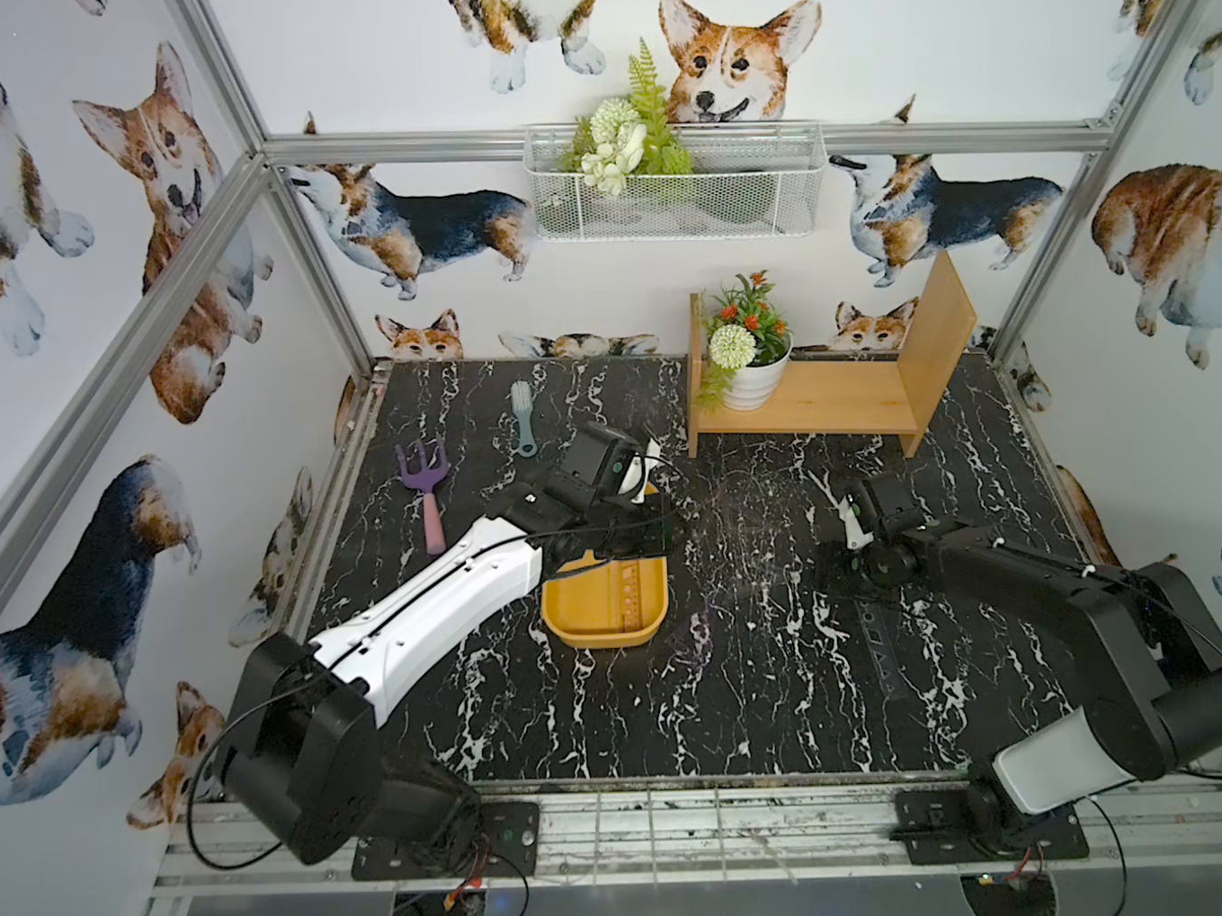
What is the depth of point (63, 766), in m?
0.617
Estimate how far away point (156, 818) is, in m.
0.742
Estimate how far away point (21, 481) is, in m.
0.570
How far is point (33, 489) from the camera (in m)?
0.566
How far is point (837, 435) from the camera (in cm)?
113.2
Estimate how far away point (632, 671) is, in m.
0.875
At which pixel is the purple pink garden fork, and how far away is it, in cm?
(426, 474), 108.1 cm
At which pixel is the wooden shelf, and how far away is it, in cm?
(816, 396), 107.9 cm
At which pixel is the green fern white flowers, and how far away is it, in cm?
(622, 139), 80.2 cm
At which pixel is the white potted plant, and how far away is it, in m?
(754, 384), 0.988 m
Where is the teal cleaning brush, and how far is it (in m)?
(521, 394), 1.179 m
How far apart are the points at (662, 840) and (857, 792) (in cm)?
23.5
